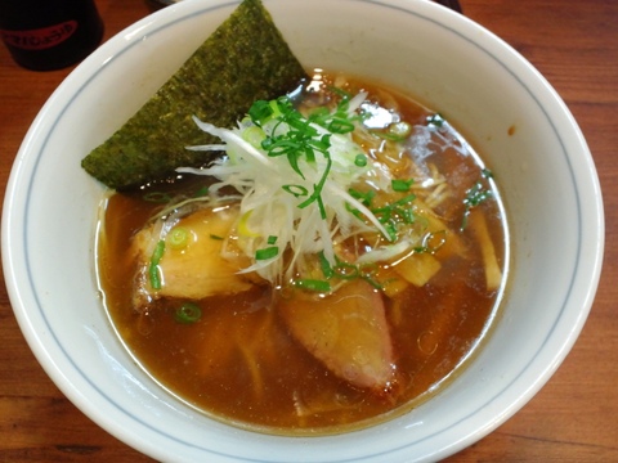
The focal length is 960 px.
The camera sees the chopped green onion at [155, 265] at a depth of 34 cm.
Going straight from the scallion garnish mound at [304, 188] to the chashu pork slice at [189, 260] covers 5 cm.
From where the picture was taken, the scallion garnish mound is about 33 cm away.
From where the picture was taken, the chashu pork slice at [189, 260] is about 34 cm away.
